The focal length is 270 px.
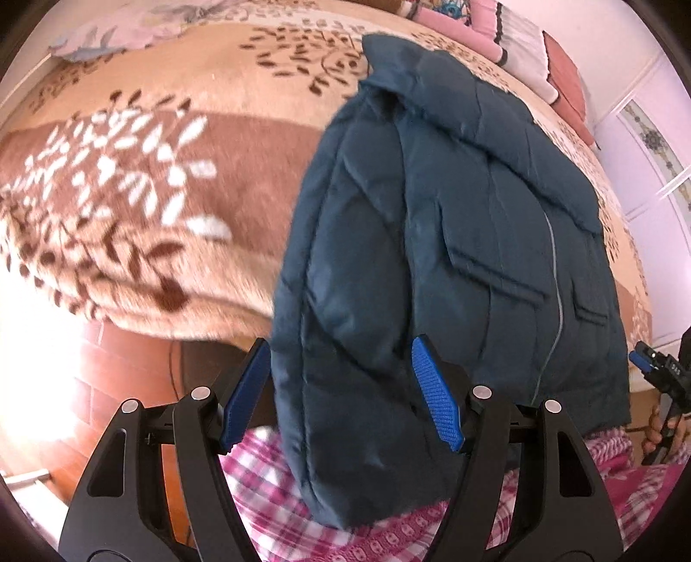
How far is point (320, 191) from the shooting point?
6.55 inches

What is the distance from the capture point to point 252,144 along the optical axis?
7.76 inches

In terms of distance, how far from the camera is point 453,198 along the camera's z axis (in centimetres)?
18.9

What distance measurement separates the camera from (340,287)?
0.149 meters

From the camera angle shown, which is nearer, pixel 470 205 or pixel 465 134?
pixel 470 205

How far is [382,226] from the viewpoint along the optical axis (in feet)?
0.560

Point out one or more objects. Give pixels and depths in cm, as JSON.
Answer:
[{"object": "leaf-print blanket", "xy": [130, 182], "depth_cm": 16.0}, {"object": "blue jacket", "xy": [432, 242], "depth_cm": 17.4}]

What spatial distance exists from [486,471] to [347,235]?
0.456 ft

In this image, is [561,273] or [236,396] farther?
[561,273]

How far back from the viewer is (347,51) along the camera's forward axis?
30.8cm

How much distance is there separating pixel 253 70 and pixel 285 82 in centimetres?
5.3

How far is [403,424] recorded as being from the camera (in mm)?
140

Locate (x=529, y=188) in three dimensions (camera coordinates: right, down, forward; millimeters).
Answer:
(230, -108, 249)

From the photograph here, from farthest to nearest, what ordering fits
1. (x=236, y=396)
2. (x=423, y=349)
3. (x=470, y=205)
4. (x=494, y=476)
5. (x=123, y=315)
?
(x=470, y=205)
(x=123, y=315)
(x=423, y=349)
(x=236, y=396)
(x=494, y=476)

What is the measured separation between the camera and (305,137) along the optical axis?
8.37 inches

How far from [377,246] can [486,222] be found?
0.105 meters

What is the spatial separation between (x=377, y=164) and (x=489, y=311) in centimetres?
14.0

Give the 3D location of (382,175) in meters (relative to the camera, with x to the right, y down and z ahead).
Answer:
(0.030, -0.073, 0.180)
